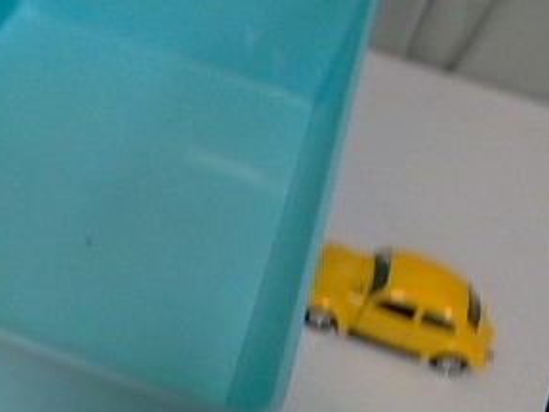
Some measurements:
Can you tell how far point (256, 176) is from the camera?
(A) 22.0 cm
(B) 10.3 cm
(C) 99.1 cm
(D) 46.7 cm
D

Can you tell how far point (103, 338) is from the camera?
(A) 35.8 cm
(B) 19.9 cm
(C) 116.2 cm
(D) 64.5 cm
A

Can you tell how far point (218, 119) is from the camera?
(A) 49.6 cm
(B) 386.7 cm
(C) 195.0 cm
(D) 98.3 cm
A

